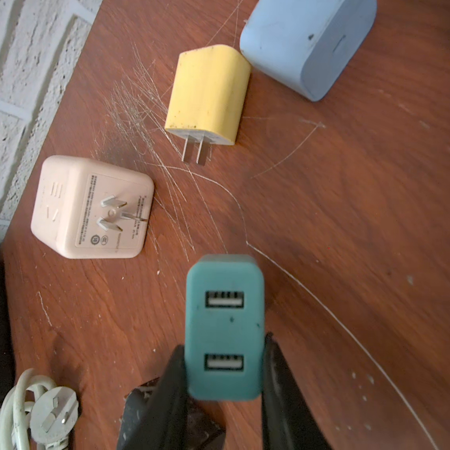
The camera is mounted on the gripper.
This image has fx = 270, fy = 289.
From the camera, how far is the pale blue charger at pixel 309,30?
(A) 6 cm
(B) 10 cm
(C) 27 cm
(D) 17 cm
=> B
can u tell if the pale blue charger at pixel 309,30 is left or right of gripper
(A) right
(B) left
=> A
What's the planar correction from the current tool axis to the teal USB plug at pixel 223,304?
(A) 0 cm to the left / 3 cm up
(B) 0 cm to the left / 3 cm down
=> A
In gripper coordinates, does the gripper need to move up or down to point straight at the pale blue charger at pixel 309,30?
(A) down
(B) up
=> B
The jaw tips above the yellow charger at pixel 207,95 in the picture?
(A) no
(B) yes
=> A
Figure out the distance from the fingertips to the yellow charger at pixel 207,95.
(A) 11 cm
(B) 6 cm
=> A
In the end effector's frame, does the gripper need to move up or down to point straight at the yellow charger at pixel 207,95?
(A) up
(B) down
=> A
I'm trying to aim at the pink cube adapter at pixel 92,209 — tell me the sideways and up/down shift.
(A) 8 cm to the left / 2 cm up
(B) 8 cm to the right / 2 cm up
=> A
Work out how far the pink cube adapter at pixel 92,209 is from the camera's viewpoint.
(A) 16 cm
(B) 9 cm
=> A
